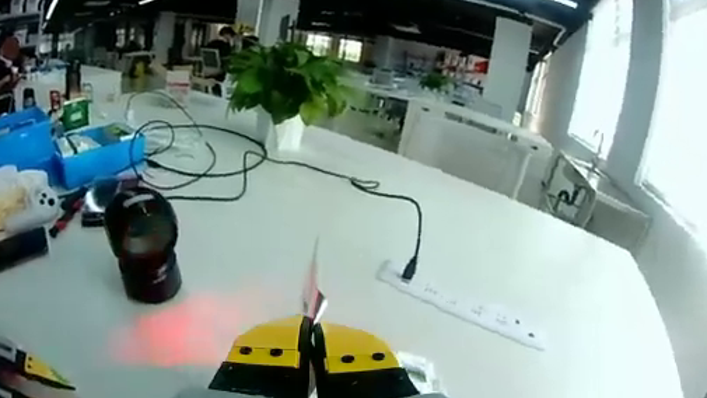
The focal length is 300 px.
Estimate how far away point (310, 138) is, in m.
1.010
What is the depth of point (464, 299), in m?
0.391
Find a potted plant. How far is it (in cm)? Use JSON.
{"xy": [290, 90], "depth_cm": 72.2}
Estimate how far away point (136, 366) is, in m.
0.213
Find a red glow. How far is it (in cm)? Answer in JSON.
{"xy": [188, 331], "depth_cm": 27.7}
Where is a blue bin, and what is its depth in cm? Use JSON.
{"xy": [69, 142], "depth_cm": 47.6}
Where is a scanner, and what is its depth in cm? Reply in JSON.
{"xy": [143, 244], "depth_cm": 27.6}
